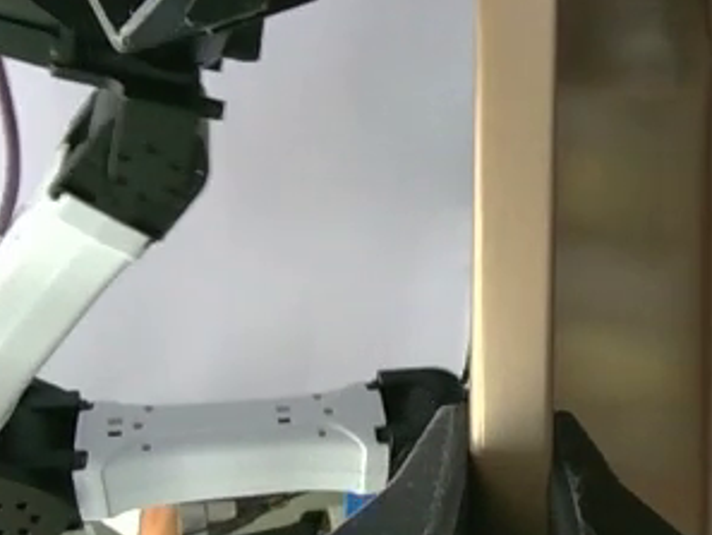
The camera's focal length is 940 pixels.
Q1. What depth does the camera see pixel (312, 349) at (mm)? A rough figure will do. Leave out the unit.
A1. 983

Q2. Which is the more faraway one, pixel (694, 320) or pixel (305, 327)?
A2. pixel (305, 327)

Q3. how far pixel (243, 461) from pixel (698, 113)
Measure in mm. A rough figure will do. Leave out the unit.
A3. 444

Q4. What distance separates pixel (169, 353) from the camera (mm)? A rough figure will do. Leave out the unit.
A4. 965

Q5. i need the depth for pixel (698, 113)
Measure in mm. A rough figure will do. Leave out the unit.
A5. 242

